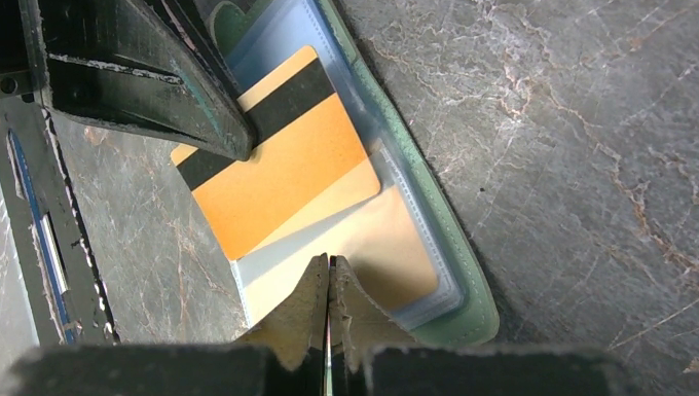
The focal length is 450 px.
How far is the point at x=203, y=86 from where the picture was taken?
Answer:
That's 159mm.
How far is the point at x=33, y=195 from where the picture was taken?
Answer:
That's 358mm.
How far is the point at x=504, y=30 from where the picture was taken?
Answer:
That's 132mm.
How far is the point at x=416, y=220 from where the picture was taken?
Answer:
That's 142mm.
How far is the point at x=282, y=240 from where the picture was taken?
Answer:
That's 173mm.
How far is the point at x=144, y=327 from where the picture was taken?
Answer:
That's 254mm.
